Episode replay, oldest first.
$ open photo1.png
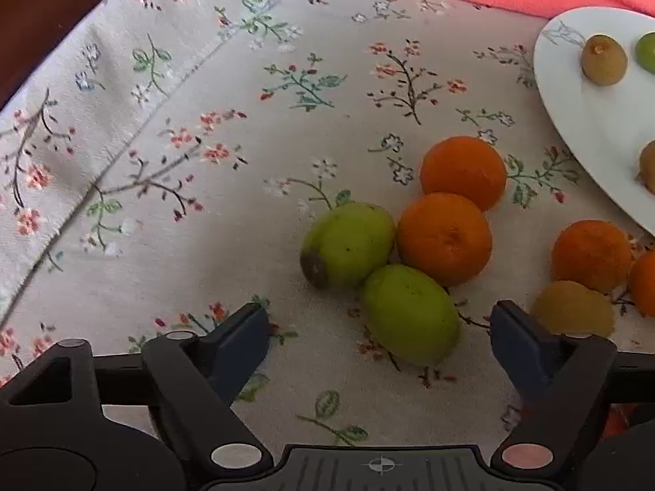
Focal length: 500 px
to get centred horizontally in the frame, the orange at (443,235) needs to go left.
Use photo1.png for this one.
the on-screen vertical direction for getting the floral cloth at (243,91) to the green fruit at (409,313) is down
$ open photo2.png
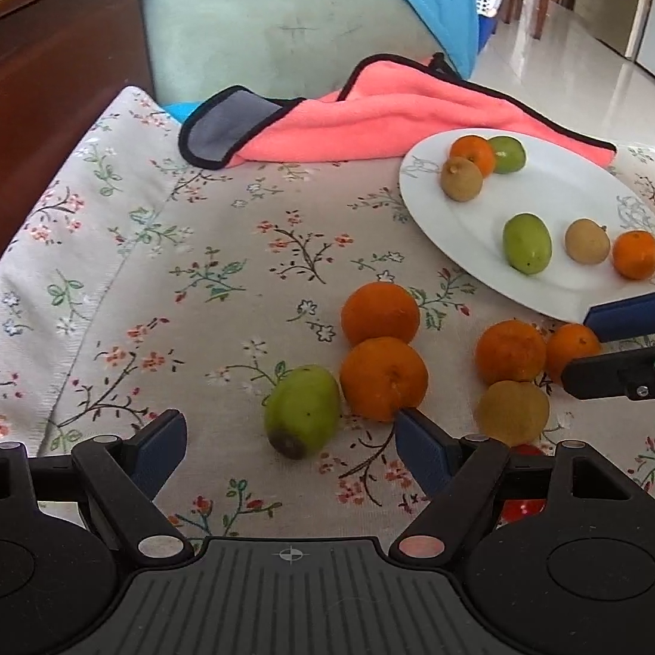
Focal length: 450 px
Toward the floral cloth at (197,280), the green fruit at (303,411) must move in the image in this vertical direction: up.
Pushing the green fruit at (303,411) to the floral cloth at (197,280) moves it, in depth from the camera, farther
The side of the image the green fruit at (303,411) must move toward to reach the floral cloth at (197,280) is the left.
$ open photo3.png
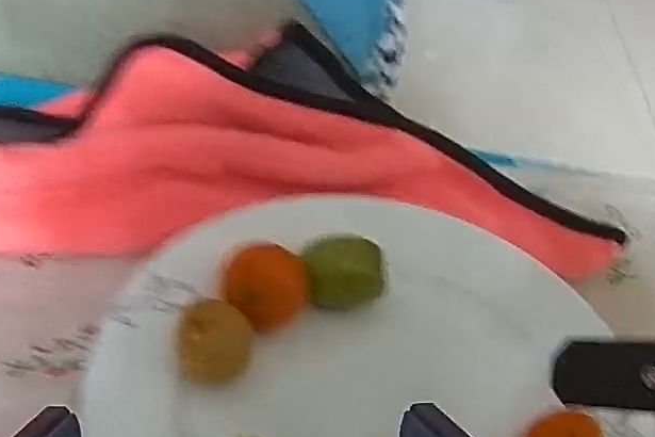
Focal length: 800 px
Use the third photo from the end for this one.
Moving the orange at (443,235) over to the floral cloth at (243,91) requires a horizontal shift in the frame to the left.
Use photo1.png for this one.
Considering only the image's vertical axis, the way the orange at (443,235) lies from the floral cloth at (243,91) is down.
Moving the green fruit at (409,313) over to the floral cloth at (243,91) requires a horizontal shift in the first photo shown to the left.
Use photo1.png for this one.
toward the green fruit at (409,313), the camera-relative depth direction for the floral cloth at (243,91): closer
